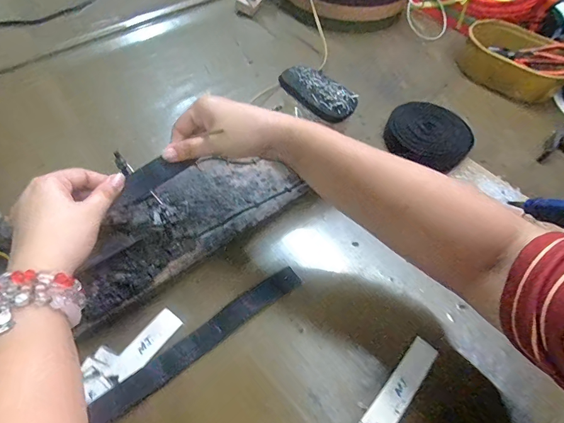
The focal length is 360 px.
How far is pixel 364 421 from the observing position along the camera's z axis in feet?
1.13

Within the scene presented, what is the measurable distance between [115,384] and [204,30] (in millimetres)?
632

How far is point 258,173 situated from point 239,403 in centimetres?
26.8

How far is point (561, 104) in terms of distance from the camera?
63.8 centimetres

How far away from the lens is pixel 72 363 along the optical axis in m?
0.23

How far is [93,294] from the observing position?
0.35 m

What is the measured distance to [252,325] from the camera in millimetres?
382

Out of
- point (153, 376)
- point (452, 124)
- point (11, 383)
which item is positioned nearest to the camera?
point (11, 383)

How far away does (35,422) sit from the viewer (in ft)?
0.61

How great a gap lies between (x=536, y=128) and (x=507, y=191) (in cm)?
21.4

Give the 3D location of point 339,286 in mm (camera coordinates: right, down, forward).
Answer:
(67, 88, 422)

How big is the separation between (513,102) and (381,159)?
0.51 m

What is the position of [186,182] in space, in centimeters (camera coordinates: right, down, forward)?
(-12.1, -3.6, 44.5)

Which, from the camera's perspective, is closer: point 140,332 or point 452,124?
point 140,332

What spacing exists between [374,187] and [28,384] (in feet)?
0.92

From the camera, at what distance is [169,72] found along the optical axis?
0.62 metres

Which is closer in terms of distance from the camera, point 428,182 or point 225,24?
point 428,182

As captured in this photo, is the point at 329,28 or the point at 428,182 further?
the point at 329,28

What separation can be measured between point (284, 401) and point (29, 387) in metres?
0.23

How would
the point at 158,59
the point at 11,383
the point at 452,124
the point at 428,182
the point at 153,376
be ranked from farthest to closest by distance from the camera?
the point at 158,59 > the point at 452,124 > the point at 153,376 > the point at 428,182 > the point at 11,383

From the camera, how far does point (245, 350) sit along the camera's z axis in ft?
1.21

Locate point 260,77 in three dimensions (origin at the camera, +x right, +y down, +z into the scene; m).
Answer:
(-0.037, -0.233, 0.620)

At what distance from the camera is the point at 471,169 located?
535mm
